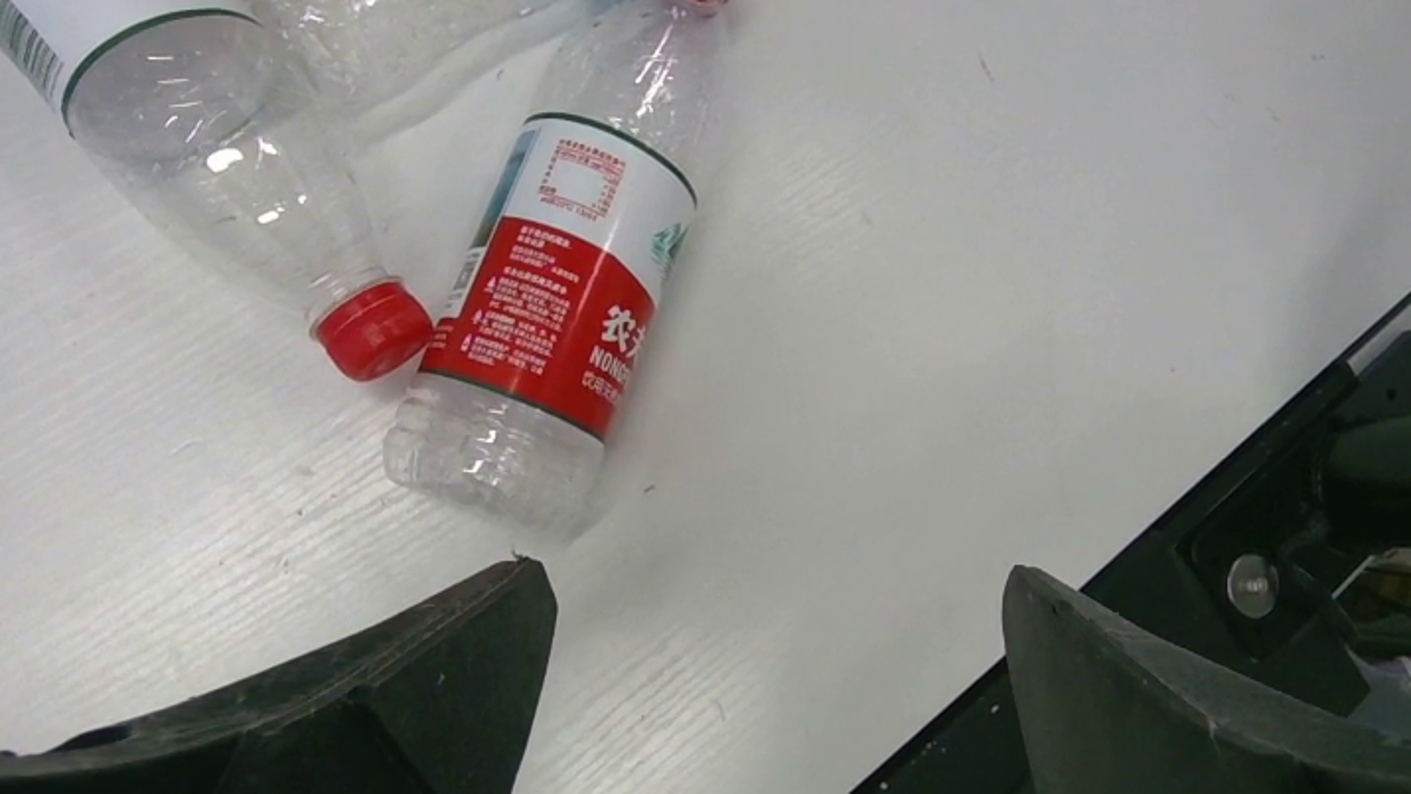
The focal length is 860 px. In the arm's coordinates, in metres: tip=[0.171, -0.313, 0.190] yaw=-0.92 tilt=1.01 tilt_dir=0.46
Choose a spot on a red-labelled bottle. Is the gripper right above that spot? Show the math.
Red-labelled bottle: pixel (545, 299)
Going straight down, the gripper lands at: (650, 570)
Error right in the image ~ -0.042 m
Error up in the image ~ 0.082 m
Image right, in the arm's axes = (cos(yaw), sin(yaw)) = (cos(-0.92), sin(-0.92)) = (0.606, -0.796)
Image up, in the arm's axes = (-sin(yaw), cos(yaw)) = (0.796, 0.606)
Move = error right * image right + error up * image up = -0.042 * (0.606, -0.796) + 0.082 * (0.796, 0.606) = (0.040, 0.083) m
New position = tip + move = (0.171, -0.313) + (0.040, 0.083) = (0.211, -0.230) m
Distance to move = sqrt(0.040**2 + 0.083**2) = 0.092 m
Lined up (within 0.02 m)? 0.092 >= 0.02, so no
